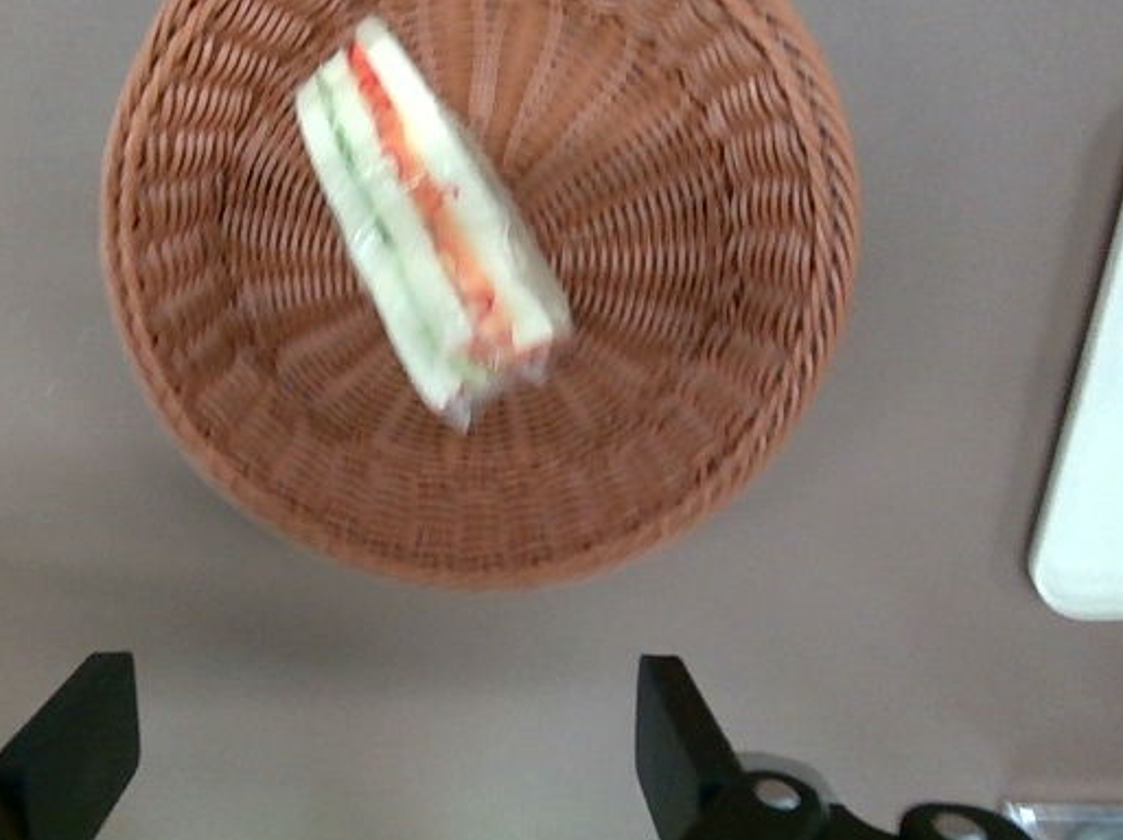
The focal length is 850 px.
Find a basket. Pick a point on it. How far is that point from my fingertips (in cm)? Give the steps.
Where the fingertips would meet: at (393, 666), depth ≈ 16.3 cm
Basket: at (714, 405), depth ≈ 37.1 cm
Ahead = object depth − fingertip depth = 37.1 − 16.3 = 20.8 cm
Right of the fingertips ≈ 12.5 cm
Down from the fingertips ≈ -4.7 cm
Straight-line distance = √(ahead² + right² + down²) = √(20.8² + 12.5² + (-4.7)²) = 24.7 cm
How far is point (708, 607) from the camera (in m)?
0.46
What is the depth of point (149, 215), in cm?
33.4
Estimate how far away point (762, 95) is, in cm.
30.7
